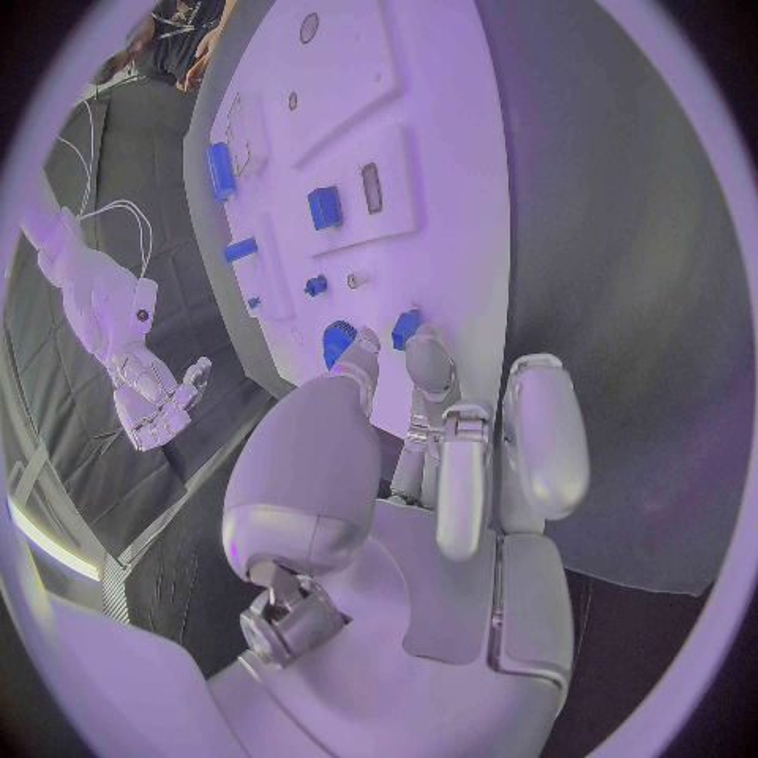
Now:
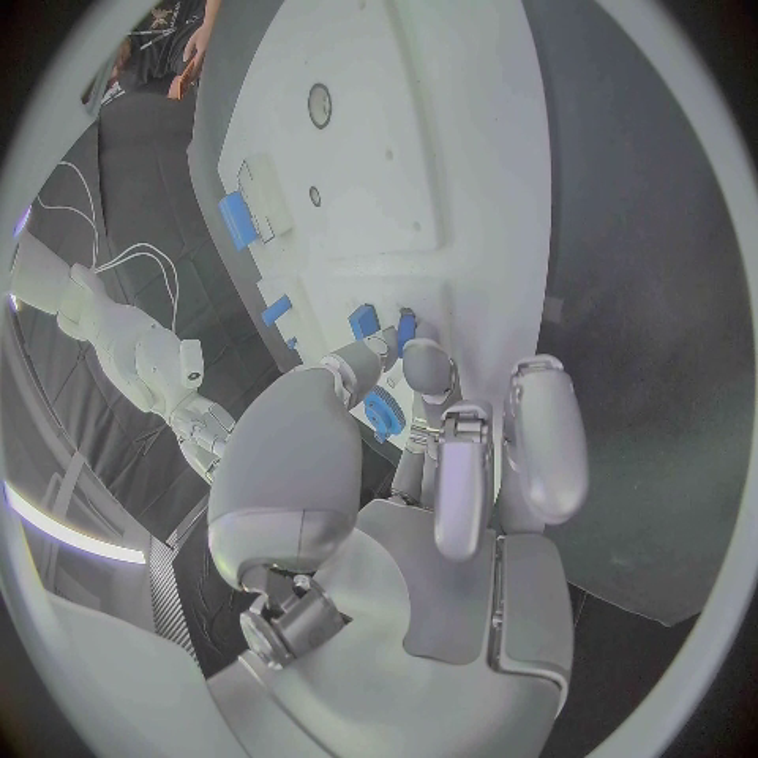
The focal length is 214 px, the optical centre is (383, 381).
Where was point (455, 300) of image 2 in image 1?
[418, 144]
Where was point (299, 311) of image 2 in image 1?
[264, 254]
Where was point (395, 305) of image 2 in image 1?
[357, 174]
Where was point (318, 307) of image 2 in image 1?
[282, 240]
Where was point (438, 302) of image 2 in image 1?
[400, 145]
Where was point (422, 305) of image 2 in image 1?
[384, 157]
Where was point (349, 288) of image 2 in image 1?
[314, 187]
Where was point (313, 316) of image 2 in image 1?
[277, 256]
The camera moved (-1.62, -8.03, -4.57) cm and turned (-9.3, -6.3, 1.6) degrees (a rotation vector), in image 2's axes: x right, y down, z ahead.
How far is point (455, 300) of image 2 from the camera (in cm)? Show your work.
In image 1: (418, 144)
Lens distortion: too large to triangulate
Depth ~ 11.4 cm
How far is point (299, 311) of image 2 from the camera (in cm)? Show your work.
In image 1: (264, 254)
Lens distortion: too large to triangulate
Depth ~ 24.9 cm
